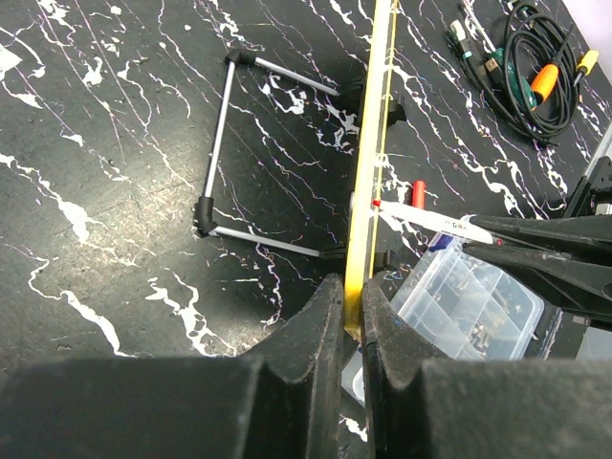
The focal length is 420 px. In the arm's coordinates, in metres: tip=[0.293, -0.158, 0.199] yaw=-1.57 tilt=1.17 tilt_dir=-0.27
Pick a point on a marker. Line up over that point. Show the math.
Marker: at (431, 220)
Where the gripper would land: (219, 303)
Offset right in the picture ≈ 0.076 m
Offset up in the picture ≈ 0.042 m
Picture right, in the arm's axes = (cos(yaw), sin(yaw)) = (cos(-1.57), sin(-1.57)) = (0.001, -1.000)
Picture up, in the arm's axes = (-sin(yaw), cos(yaw)) = (1.000, 0.001)
Move = offset right * picture right + offset up * picture up = 0.076 * (0.001, -1.000) + 0.042 * (1.000, 0.001) = (0.042, -0.076) m
New position = tip + move = (0.293, -0.158) + (0.042, -0.076) = (0.335, -0.234) m
Length of the move = sqrt(0.042^2 + (-0.076)^2) = 0.087 m
Lined up before moving (within 0.02 m)? 0.087 >= 0.02, so no
